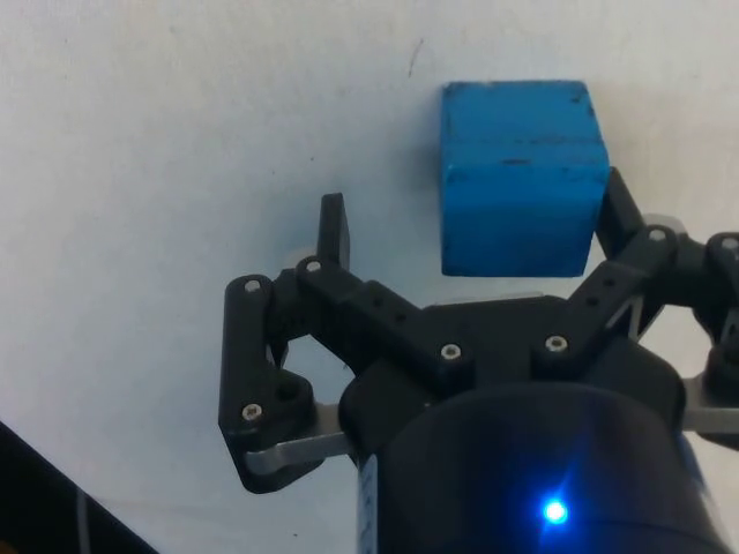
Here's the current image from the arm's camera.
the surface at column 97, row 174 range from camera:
28.7 cm.
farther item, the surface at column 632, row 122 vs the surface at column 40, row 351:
The surface at column 40, row 351.
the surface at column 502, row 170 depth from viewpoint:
21.7 cm.
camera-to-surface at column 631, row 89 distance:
25.0 cm.
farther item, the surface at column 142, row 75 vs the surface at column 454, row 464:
The surface at column 142, row 75.
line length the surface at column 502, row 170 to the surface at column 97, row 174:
16.7 cm.
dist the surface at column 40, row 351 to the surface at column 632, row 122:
30.7 cm.
